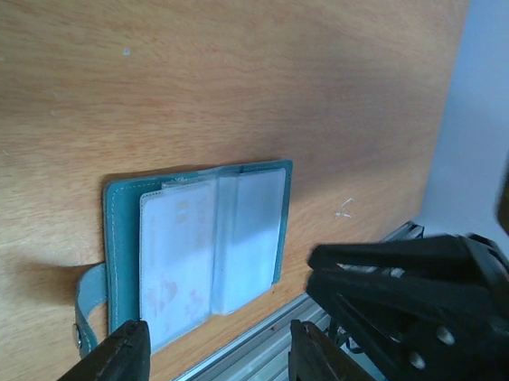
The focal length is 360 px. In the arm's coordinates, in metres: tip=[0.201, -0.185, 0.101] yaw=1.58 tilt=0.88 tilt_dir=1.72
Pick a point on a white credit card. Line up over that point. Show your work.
White credit card: at (176, 261)
Going straight down, the gripper lands at: (53, 242)
Error right in the picture ~ 0.060 m
Error up in the picture ~ -0.028 m
Picture right, in the arm's axes = (cos(yaw), sin(yaw)) = (cos(1.58), sin(1.58)) = (-0.009, 1.000)
Picture up, in the arm's axes = (-sin(yaw), cos(yaw)) = (-1.000, -0.009)
Move = error right * picture right + error up * picture up = 0.060 * (-0.009, 1.000) + (-0.028) * (-1.000, -0.009) = (0.027, 0.060) m
Target = tip + move = (0.201, -0.185) + (0.027, 0.060) = (0.228, -0.125) m
Distance to move = sqrt(0.027**2 + 0.060**2) = 0.066 m
Lined up to begin with (within 0.02 m)? 0.066 >= 0.02, so no
